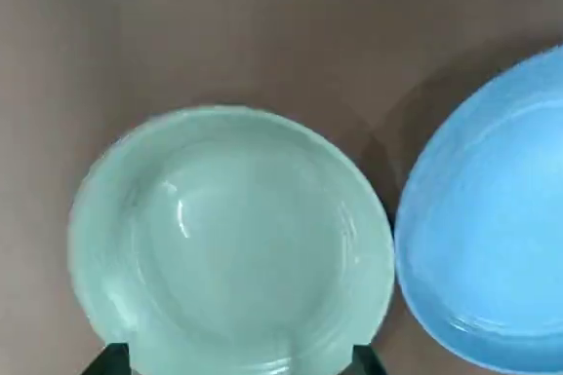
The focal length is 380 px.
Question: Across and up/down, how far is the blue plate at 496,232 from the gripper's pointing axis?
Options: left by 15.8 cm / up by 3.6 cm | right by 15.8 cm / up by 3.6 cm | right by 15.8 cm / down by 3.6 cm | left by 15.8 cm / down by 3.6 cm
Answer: right by 15.8 cm / up by 3.6 cm

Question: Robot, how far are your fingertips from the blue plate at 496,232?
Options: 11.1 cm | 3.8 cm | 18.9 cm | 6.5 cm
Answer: 18.9 cm

